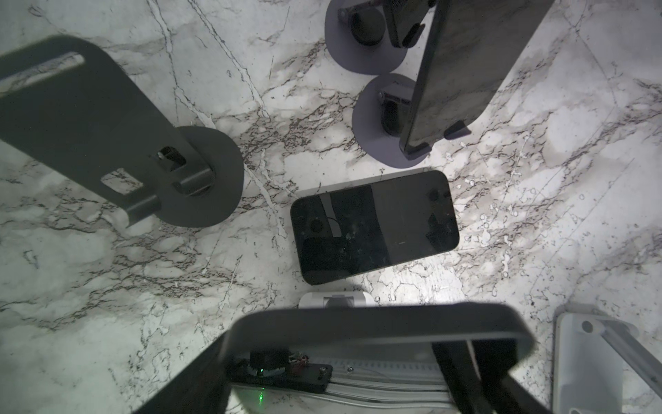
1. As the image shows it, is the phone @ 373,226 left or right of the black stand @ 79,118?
right
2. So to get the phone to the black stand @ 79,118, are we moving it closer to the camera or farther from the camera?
closer
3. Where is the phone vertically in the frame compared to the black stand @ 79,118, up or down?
down
